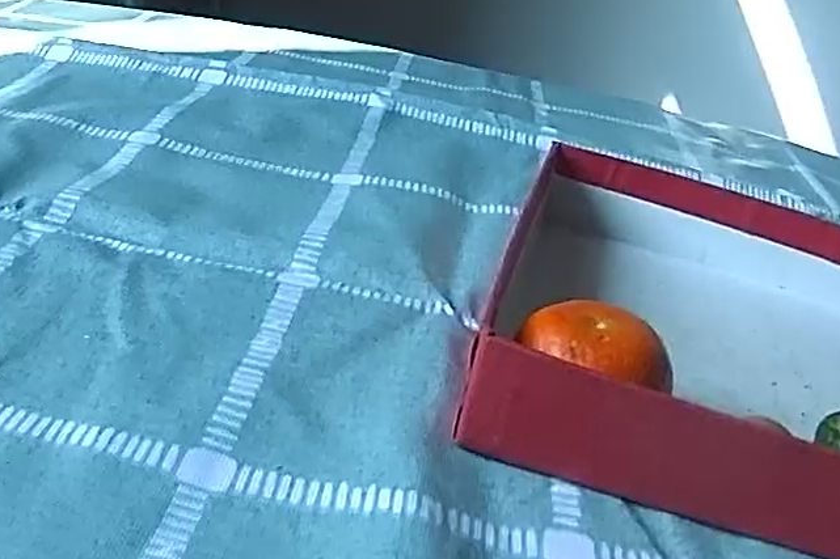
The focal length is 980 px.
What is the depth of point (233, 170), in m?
0.393
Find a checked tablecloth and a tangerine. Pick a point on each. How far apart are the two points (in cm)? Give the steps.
Checked tablecloth: pixel (81, 372), depth ≈ 25.7 cm
Tangerine: pixel (599, 346), depth ≈ 24.2 cm
Offset in the image plane ≈ 13.5 cm
Depth offset = 25.7 - 24.2 = 1.5 cm
Distance = sqrt(offset in the image plane^2 + depth offset^2) = sqrt(13.5^2 + 1.5^2) = 13.6 cm
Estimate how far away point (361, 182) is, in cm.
39.9
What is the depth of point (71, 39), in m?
0.547
